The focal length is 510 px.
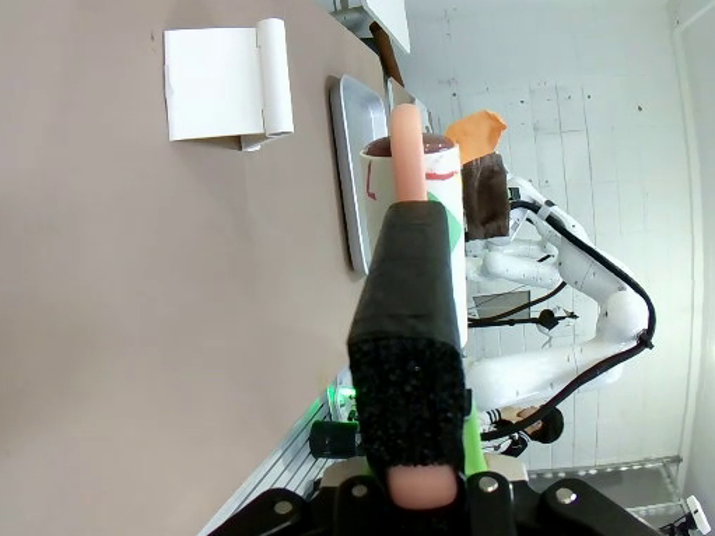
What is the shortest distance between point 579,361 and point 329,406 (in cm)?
54.4

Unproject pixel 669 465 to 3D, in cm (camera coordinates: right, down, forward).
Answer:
(268.5, 172.7, 359.8)

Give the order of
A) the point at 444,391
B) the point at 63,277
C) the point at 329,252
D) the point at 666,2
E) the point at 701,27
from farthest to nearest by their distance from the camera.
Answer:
the point at 666,2 > the point at 701,27 > the point at 329,252 > the point at 63,277 > the point at 444,391

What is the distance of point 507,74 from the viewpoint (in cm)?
352.1

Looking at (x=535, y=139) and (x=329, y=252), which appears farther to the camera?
(x=535, y=139)

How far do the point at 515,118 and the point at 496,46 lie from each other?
57.1 cm

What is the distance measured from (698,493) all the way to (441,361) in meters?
4.340

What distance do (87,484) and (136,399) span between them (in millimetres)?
80

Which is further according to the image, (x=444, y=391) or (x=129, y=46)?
(x=129, y=46)

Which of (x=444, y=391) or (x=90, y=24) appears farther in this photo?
(x=90, y=24)

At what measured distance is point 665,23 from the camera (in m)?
3.056

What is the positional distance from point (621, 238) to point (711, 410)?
4.894 feet

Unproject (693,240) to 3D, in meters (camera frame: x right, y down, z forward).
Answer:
(2.546, -0.211, 3.279)

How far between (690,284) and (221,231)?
3918 mm

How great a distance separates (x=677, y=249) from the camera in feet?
10.950

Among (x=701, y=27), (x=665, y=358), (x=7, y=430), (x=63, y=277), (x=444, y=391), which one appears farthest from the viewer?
(x=665, y=358)

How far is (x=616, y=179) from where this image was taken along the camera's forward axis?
3.433 meters

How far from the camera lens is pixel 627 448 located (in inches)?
147.53

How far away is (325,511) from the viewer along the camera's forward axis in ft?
0.317

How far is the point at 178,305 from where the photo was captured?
414 mm

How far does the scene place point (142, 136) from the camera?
37.6 centimetres

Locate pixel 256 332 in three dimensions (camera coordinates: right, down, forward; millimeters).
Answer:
(-109, 69, 541)

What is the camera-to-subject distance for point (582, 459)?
12.745 ft
